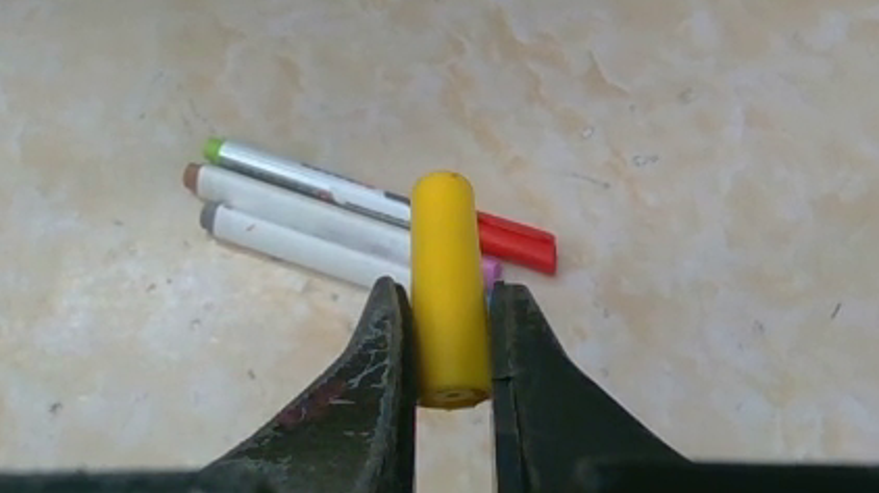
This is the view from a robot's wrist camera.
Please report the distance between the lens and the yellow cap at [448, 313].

12.8 centimetres

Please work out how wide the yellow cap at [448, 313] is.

1.1 centimetres

